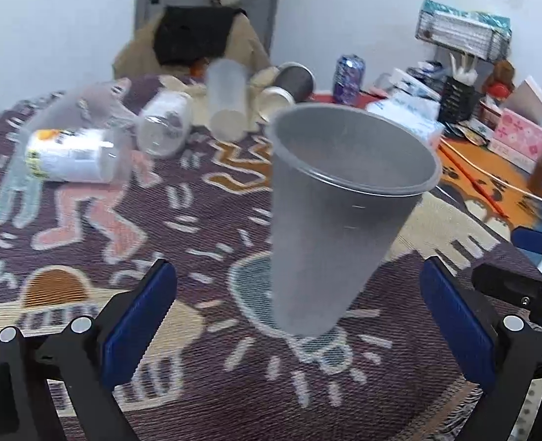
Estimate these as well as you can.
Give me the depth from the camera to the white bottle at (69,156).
0.277 m

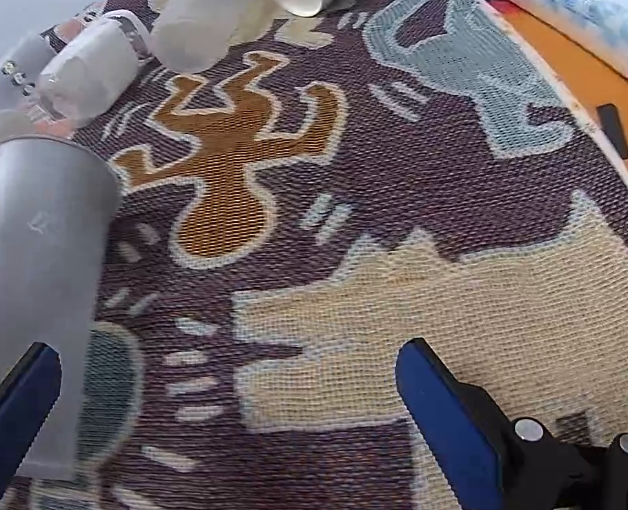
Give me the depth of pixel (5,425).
0.068 m

